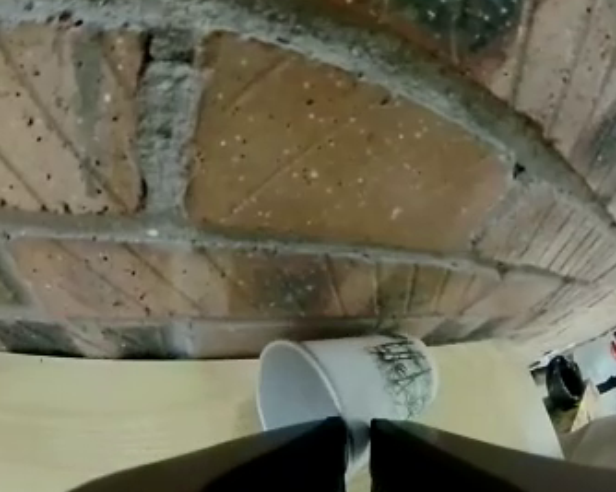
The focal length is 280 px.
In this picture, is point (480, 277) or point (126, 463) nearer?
point (126, 463)

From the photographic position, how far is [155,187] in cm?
8.8

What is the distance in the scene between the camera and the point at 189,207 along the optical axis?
97mm

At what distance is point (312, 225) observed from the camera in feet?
0.38

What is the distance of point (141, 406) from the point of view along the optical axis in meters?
0.12

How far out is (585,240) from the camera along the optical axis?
152mm

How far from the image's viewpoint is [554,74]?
0.06 m

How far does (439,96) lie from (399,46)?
2.0 centimetres

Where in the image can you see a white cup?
[358, 373]

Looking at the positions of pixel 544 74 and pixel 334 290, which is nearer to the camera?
pixel 544 74

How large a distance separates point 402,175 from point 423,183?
0.01 metres

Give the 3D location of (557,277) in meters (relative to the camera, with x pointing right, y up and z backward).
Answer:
(0.232, -0.022, -0.198)

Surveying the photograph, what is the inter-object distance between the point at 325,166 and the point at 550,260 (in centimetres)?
19.9

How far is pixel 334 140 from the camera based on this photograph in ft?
0.28

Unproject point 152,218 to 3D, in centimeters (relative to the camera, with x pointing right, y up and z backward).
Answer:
(-5.7, 1.1, -9.8)

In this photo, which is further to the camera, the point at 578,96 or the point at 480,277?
the point at 480,277

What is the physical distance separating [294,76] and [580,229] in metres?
0.20

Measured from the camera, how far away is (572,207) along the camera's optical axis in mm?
119
